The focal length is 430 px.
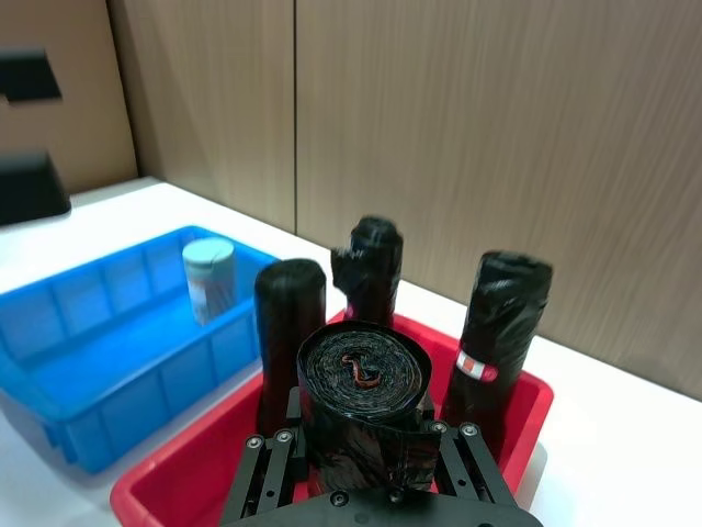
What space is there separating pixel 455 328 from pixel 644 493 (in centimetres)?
21.9

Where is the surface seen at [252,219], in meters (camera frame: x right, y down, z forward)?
(-0.156, -0.073, 0.703)

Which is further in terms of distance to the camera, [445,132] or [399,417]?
[445,132]

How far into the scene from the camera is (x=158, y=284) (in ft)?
1.582

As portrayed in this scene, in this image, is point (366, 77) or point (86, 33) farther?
point (86, 33)

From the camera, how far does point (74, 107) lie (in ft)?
2.307

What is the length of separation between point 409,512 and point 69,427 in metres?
0.258

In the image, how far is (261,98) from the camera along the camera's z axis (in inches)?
23.31

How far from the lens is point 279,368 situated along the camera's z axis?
25.7 centimetres

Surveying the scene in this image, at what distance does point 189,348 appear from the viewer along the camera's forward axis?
1.085 ft

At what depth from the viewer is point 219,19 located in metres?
0.578

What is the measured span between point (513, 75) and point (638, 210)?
0.166 m

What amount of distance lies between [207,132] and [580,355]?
60.7 cm

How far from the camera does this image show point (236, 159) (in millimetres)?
671

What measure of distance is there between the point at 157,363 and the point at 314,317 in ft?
0.452

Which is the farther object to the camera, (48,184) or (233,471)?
(233,471)

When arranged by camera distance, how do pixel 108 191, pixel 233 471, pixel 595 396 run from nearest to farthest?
pixel 233 471 < pixel 595 396 < pixel 108 191

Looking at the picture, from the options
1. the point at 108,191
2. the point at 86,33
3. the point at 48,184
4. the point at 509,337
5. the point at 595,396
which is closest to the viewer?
the point at 48,184

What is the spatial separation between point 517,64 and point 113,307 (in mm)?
462

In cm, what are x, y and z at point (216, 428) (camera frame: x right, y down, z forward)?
(-8.3, 10.3, 27.0)

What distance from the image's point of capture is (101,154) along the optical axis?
76.4cm

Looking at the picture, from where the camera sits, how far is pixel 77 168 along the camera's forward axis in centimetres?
74.2

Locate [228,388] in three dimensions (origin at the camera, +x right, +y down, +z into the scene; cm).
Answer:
(-10.7, 11.0, 38.3)
